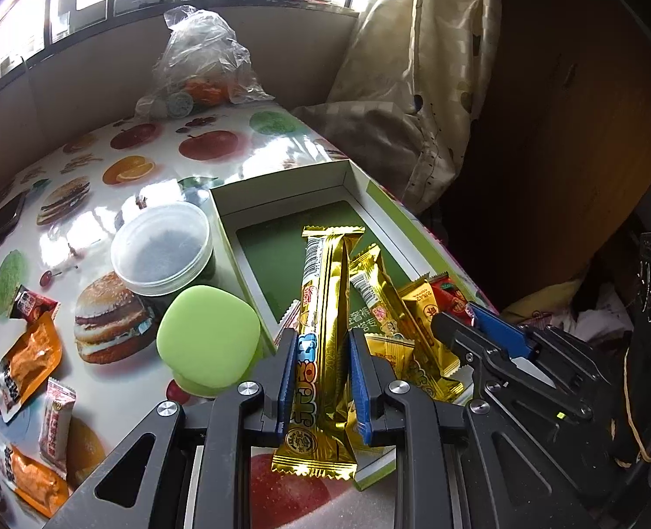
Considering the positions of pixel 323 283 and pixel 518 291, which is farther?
pixel 518 291

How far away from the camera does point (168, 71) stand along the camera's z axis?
11.12 inches

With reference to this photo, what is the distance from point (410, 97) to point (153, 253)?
602 millimetres

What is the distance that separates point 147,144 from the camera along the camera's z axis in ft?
0.968

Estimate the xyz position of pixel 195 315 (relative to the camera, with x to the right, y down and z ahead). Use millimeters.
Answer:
(-61, 24, 113)

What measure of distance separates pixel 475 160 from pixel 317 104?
0.488 metres

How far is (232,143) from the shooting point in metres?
0.315

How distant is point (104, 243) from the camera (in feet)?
0.632

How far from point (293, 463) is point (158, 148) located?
0.382 m

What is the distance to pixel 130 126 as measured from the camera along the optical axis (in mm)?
324

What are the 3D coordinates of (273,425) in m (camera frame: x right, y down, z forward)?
(-0.015, 0.047, 0.067)

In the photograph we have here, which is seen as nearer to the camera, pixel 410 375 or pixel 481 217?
pixel 410 375

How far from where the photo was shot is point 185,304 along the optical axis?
0.376 ft

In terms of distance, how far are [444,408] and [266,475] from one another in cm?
12.4

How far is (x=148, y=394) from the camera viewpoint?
0.444ft

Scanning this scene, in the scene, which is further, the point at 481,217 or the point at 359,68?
the point at 481,217

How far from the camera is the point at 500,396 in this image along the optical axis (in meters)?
0.082

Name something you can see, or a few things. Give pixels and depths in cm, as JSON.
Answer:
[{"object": "long gold snack bar", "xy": [322, 325], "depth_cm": 11.1}]
